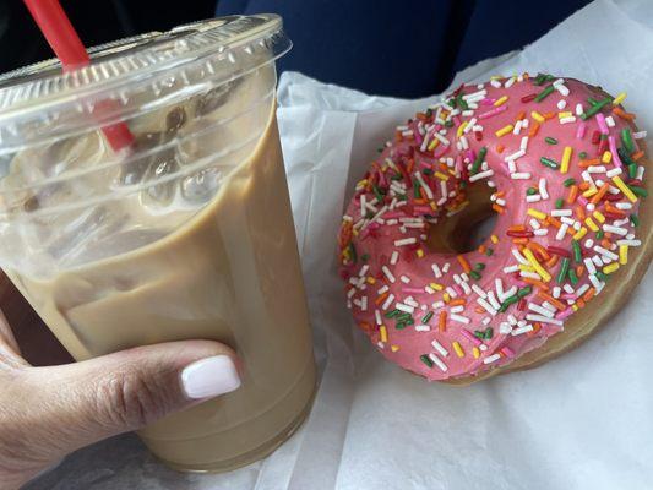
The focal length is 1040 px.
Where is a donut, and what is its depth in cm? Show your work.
Pixel: (529, 213)
Endpoints: (370, 338), (632, 113)
Apparent size = sqrt((632 - 370)**2 + (338 - 113)**2) = 345 px
Physical size ~ 9.0 cm
Depth = focal length * physical size / apparent size = 1040 * 9.0 / 345 = 27.1 cm
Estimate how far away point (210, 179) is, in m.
0.231
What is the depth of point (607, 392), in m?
0.267
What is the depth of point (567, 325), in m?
0.266
